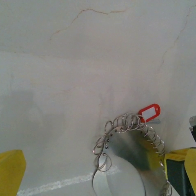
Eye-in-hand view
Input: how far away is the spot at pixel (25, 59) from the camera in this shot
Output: About 7.2 in.
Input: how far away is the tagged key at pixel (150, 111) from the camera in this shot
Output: About 10.3 in.
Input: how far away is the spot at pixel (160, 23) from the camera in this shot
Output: About 10.8 in.
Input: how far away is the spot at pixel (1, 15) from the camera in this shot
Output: About 6.8 in.
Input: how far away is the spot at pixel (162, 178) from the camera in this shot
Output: About 10.9 in.
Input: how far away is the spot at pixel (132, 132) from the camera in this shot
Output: About 9.8 in.
